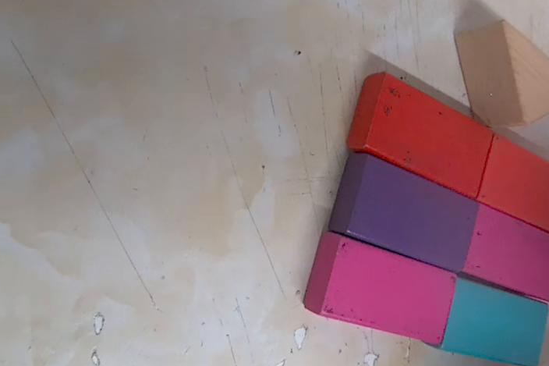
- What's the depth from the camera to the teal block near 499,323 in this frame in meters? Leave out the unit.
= 0.232
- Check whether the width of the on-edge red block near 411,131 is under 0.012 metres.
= No
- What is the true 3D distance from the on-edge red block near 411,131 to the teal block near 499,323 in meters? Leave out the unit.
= 0.092
